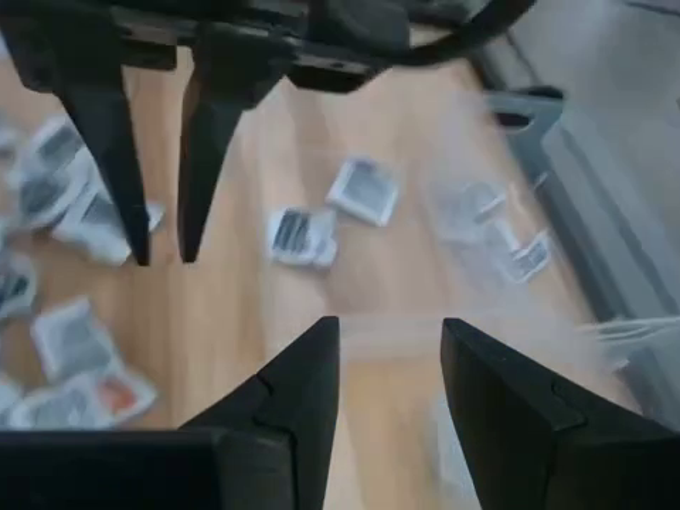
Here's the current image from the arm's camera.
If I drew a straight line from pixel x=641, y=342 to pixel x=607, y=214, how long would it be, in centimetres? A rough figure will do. 12 centimetres
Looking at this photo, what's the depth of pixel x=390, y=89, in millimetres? 461 millimetres
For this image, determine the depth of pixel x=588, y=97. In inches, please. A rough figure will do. 94 inches
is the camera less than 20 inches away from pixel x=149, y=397 Yep
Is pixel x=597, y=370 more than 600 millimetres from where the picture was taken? Nope
